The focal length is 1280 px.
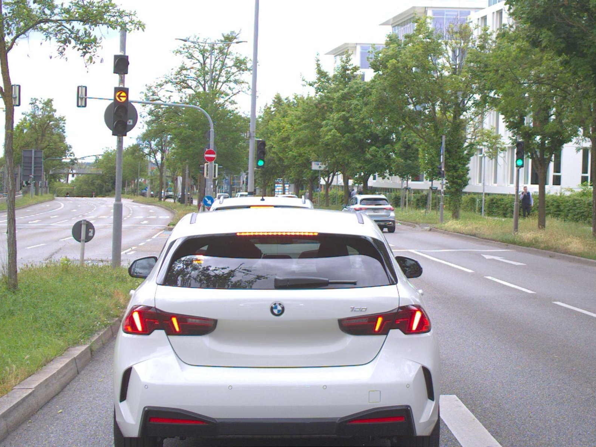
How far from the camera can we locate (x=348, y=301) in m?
6.49

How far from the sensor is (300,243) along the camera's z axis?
680cm

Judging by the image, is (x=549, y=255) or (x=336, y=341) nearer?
(x=336, y=341)

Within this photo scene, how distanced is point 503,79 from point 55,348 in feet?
96.9

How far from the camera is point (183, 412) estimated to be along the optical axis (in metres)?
6.70

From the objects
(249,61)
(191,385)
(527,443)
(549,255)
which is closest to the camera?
(191,385)

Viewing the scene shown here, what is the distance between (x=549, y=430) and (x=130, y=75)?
15069mm

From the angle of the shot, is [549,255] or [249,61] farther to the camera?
[249,61]

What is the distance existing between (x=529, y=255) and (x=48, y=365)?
25.5 meters

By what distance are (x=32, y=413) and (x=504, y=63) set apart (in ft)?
104

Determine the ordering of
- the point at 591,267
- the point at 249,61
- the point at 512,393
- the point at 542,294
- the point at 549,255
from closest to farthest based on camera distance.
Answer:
the point at 512,393 < the point at 542,294 < the point at 591,267 < the point at 549,255 < the point at 249,61

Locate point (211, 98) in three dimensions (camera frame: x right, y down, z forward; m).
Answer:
(-4.49, -6.46, 66.41)

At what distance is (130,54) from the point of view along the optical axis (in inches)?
883

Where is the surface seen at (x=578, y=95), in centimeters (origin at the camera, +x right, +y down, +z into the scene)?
(894, -404, 4064)

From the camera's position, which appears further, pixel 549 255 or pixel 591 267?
pixel 549 255

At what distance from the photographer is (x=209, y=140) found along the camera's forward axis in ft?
212

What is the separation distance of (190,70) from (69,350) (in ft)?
226

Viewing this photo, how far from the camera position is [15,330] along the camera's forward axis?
40.8ft

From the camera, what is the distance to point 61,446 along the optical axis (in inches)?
315

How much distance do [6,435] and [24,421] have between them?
59 centimetres

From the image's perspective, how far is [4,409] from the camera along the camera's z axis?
8.49 m

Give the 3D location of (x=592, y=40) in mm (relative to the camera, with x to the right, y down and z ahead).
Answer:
(7622, -4717, 32957)

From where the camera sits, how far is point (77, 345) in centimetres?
1181
